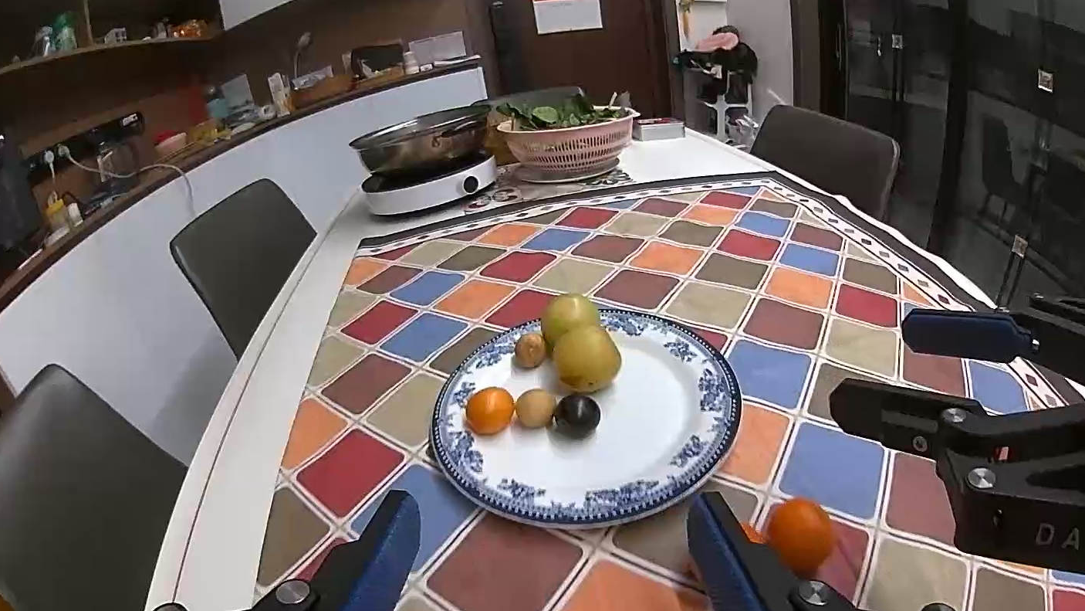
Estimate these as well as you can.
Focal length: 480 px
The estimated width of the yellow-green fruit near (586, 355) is 4.6 centimetres.
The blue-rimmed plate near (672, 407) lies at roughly 32.5 centimetres from the camera.
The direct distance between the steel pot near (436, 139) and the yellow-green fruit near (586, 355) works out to 53.7 centimetres.
